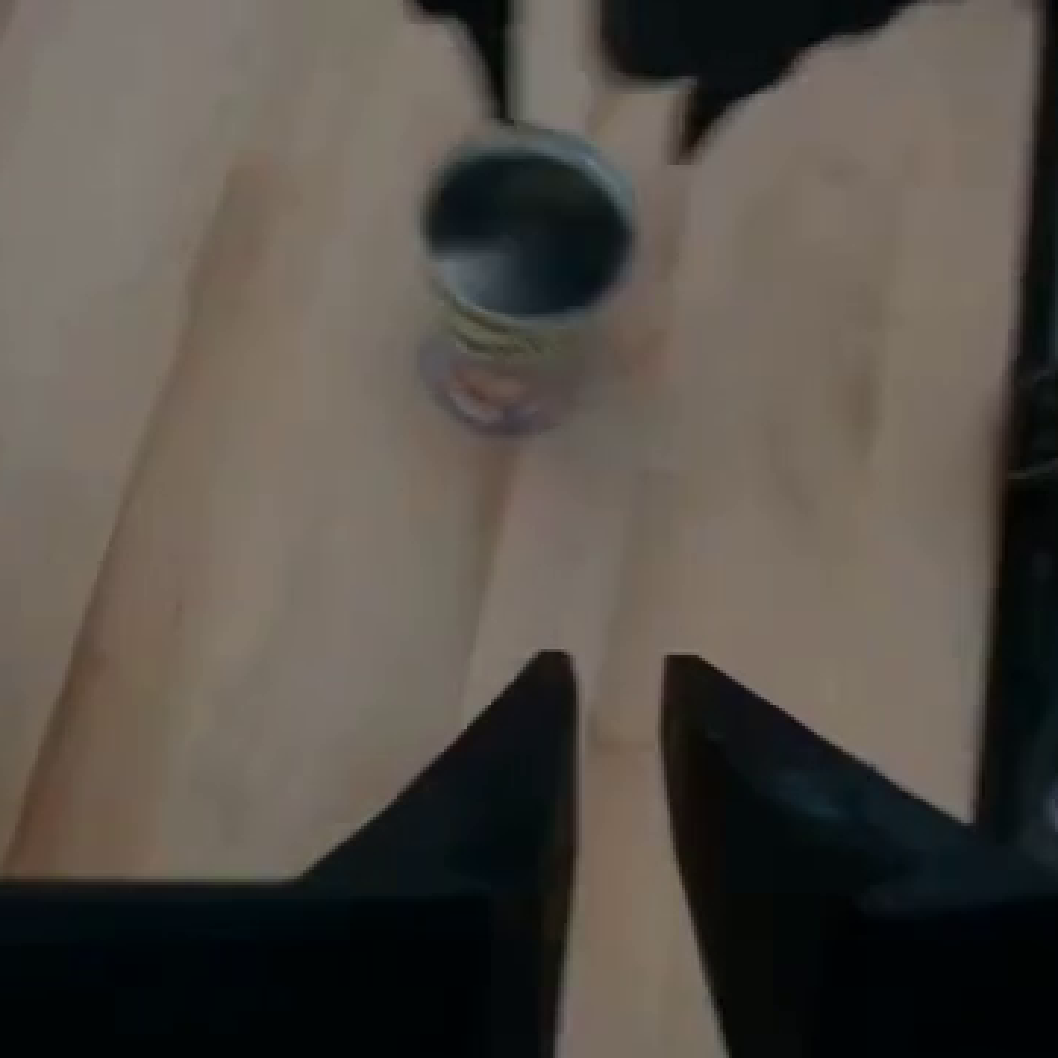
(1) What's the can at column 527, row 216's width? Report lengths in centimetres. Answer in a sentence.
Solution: A grasp on the can at column 527, row 216 requires a jaw opening of about 6 cm.
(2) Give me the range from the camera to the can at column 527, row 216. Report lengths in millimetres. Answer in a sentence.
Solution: The estimated depth of the can at column 527, row 216 from the camera is 303 mm.
